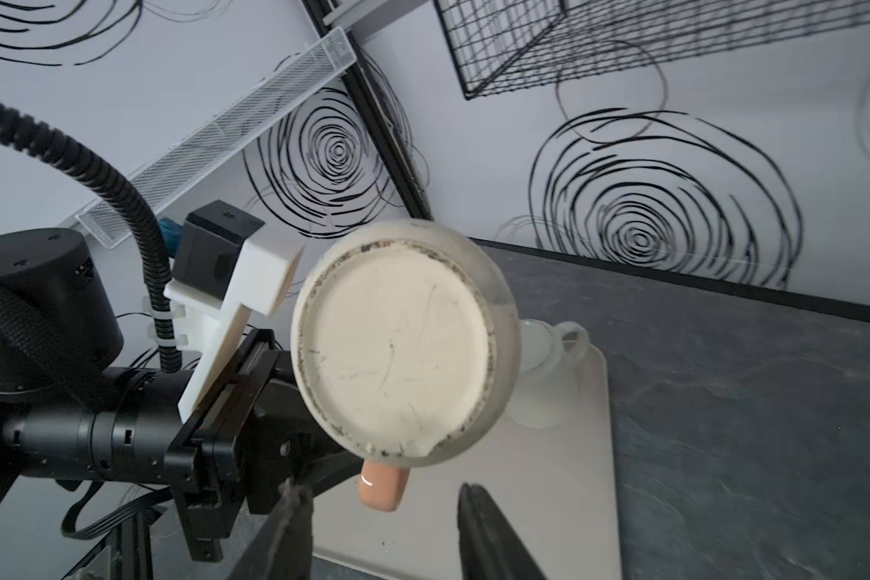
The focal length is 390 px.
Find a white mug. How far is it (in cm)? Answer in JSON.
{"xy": [554, 345], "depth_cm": 38.7}
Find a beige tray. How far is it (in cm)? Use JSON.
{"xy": [547, 471], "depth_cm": 38.4}
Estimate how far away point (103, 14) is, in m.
0.521
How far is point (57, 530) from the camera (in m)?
0.607
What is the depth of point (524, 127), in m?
0.555
